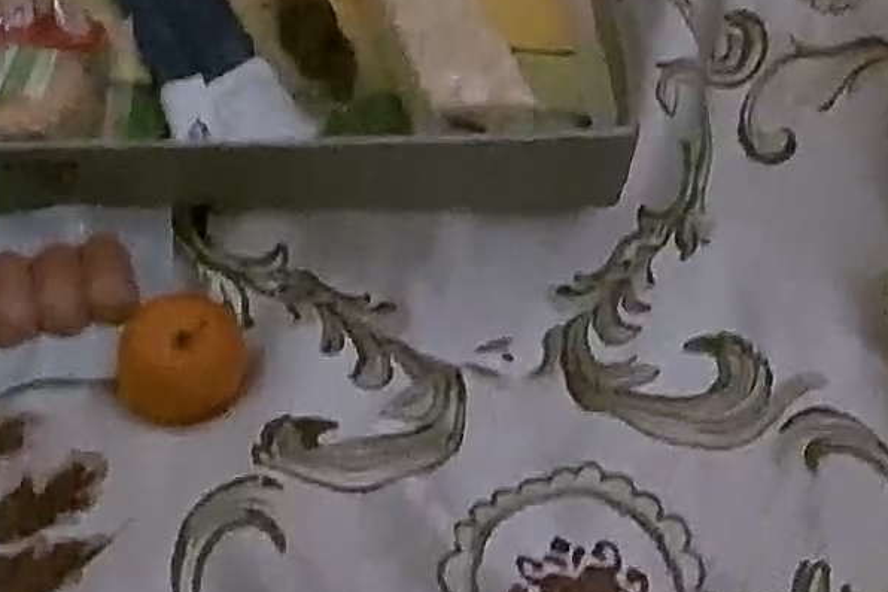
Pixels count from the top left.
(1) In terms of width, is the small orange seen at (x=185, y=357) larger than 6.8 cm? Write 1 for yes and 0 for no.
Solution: 0
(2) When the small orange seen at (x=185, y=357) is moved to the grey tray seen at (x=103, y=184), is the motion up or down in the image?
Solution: Up
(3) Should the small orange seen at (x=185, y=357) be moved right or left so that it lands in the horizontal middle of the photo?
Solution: Right
